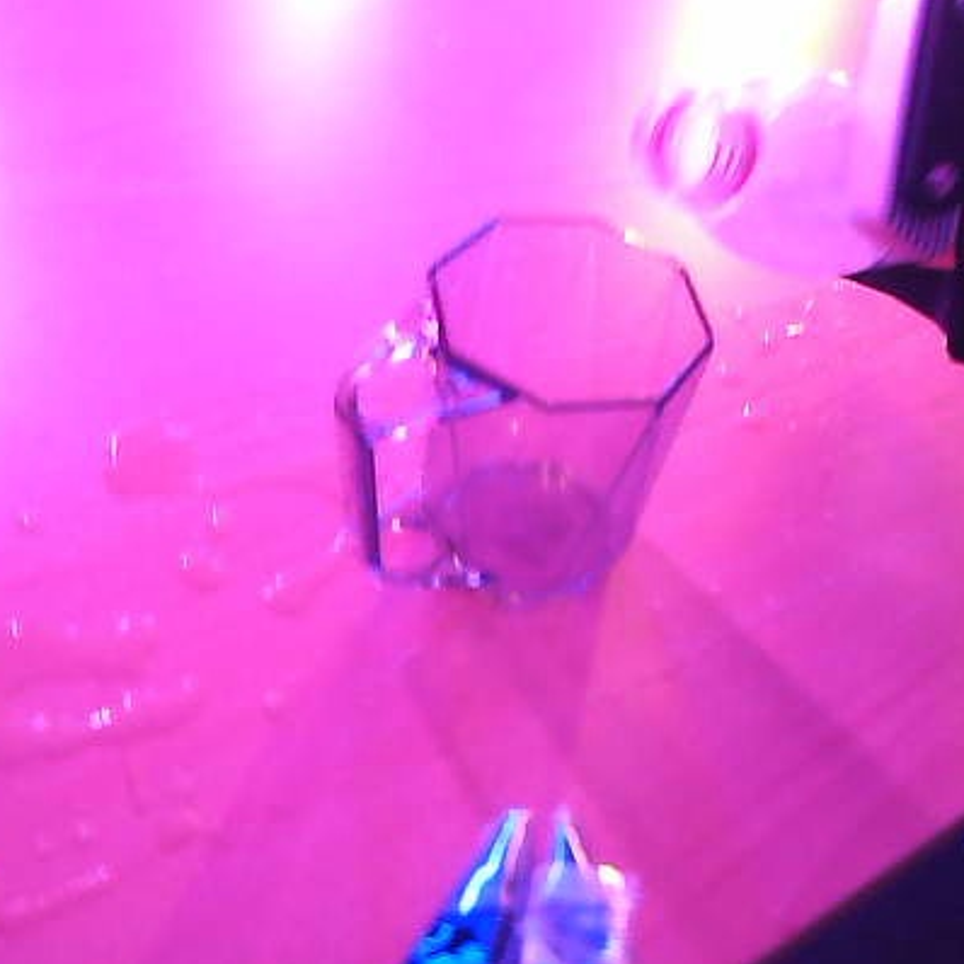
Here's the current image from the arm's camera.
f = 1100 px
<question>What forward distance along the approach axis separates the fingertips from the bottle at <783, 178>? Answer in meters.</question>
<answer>The bottle at <783, 178>: 0.241 m.</answer>
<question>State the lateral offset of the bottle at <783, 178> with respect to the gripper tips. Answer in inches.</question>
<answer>1.8 in right or so.</answer>
